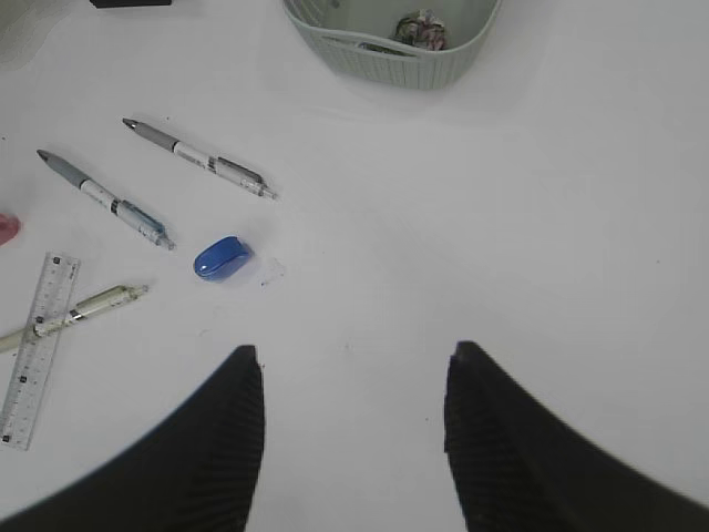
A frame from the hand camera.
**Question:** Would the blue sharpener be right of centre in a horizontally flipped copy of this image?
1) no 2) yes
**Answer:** 2

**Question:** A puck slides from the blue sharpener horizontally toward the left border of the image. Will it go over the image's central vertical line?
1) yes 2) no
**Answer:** 2

